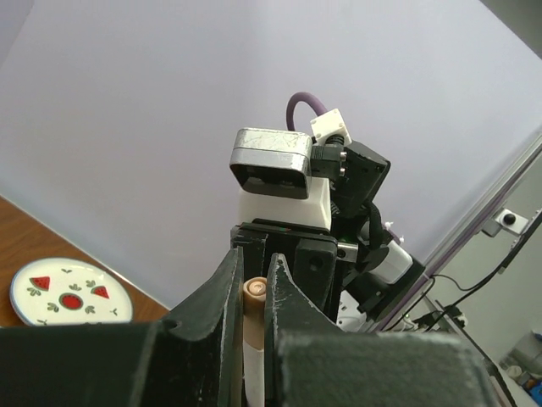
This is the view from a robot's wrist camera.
1. How far apart are the spot at (436, 118) and the spot at (134, 48) in real space, point to point (centimeters)?
approximately 66.2cm
2. depth of the spot at (134, 48)
Give it in centimeters.
approximately 69.7cm
3. Check which of the spot at (397, 261) and the spot at (107, 70) is farther from the camera.
the spot at (107, 70)
4. How far into the scene is the spot at (378, 123), counting from the camera (centimeters)?
approximately 70.7cm
5. Can you tell if the spot at (485, 191) is more than 100cm away from the camera? (yes/no)
no
6. From this vantage point, how far off is the spot at (145, 220) (centimeters)?
approximately 77.6cm
